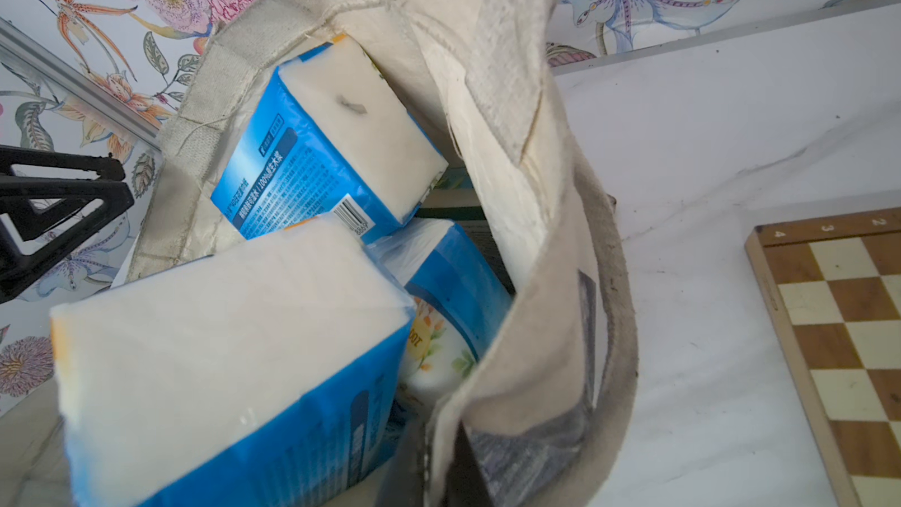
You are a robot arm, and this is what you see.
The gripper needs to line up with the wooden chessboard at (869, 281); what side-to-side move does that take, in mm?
right by 274 millimetres
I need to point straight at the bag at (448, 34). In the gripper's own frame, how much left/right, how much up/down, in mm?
right by 5 millimetres / up by 86 millimetres
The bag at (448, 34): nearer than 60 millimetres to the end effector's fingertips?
nope
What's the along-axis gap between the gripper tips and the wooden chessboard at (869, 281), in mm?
137 millimetres
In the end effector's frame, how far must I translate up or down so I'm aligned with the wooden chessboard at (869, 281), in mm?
down by 45 millimetres
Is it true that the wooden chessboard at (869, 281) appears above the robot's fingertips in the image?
yep
